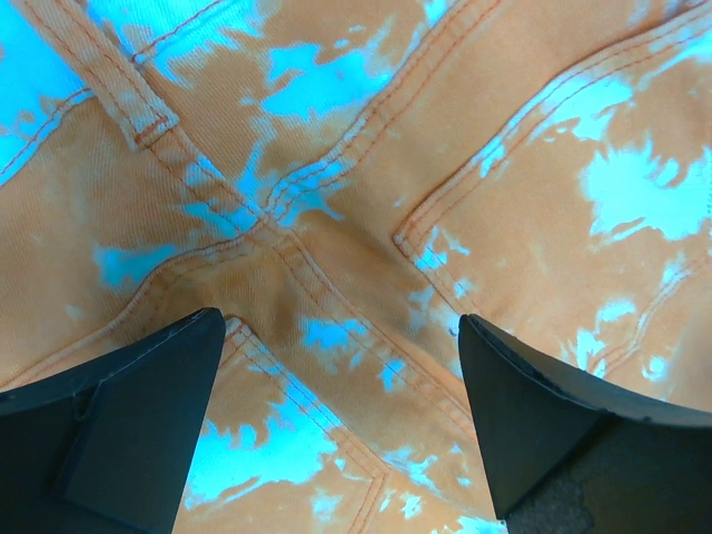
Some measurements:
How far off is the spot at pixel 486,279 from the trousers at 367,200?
It comes to 0.059 m.
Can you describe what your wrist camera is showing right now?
I'm looking closely at a piece of stitched fabric that fills the view, with brown-orange areas and bright blue patches. It has seams, pocket-like panels and what looks like a belt loop. My two gripper fingers reach in from the lower left and lower right corners.
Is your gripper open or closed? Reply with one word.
Open
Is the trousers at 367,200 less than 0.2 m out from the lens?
Yep.
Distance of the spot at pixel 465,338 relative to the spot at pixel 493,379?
About 0.029 m apart.
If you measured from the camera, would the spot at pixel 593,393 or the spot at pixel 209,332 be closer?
That's the spot at pixel 593,393.
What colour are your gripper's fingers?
They are black.
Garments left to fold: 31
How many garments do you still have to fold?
31 garments
